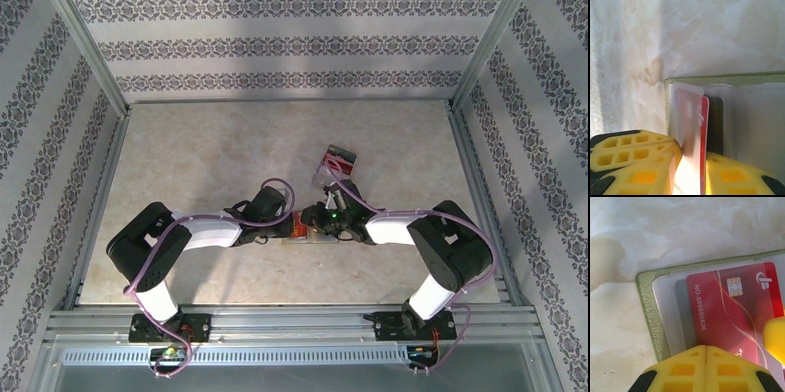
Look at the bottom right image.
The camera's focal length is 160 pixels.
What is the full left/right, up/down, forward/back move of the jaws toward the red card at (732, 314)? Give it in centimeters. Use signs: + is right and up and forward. [+1.5, +2.1, +0.9]
